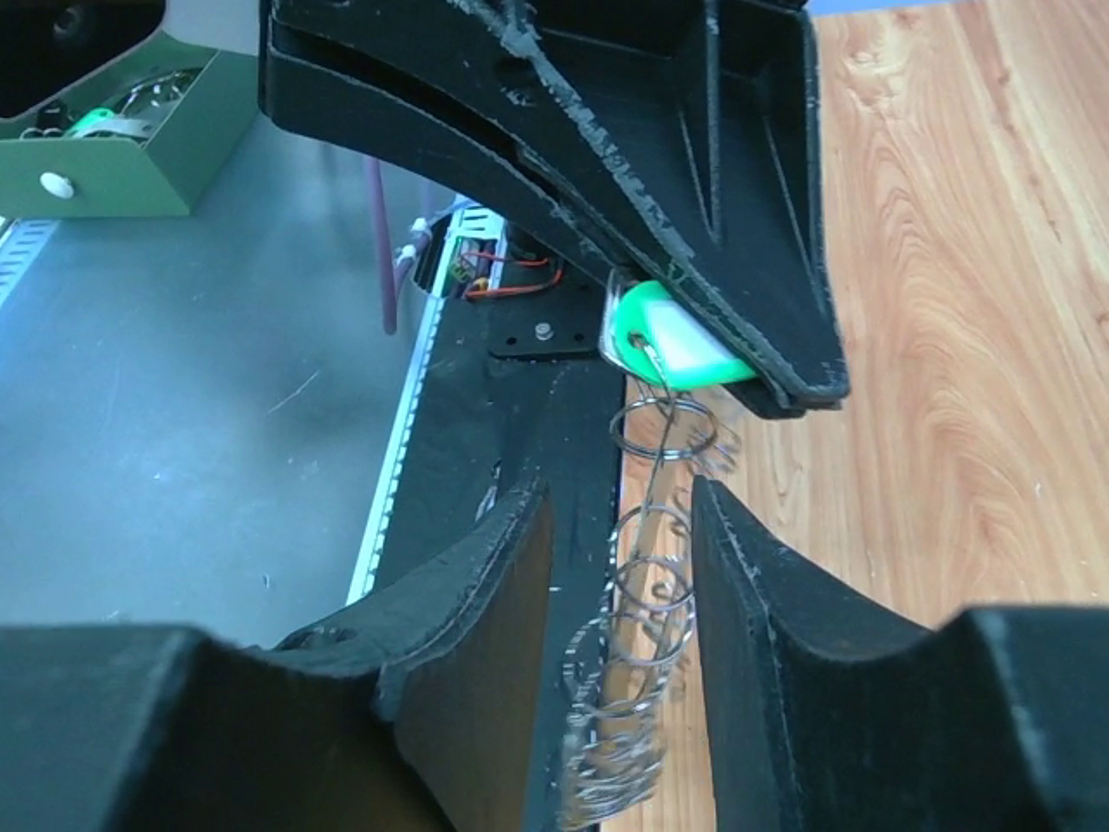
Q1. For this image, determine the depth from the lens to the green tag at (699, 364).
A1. Somewhere near 0.14 m.

